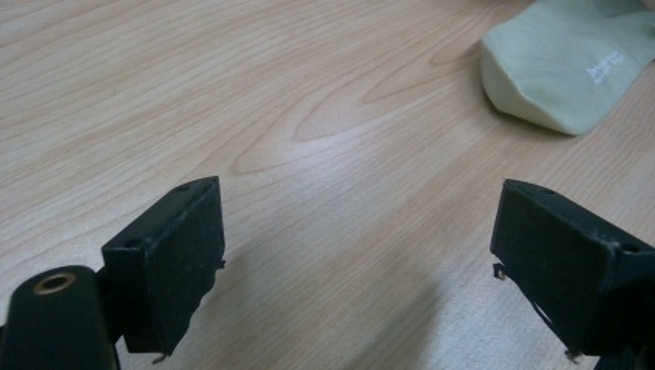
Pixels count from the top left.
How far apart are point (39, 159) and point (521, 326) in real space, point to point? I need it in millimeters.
169 millimeters
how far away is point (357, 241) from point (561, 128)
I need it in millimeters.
114 millimeters
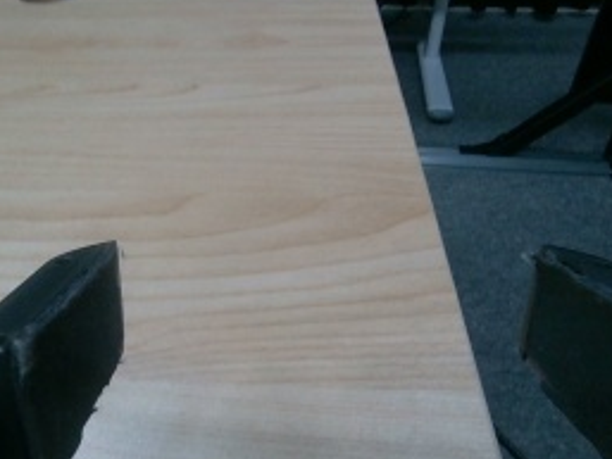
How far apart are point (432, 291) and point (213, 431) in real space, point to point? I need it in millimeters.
83 millimeters
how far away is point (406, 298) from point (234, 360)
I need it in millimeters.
59 millimeters
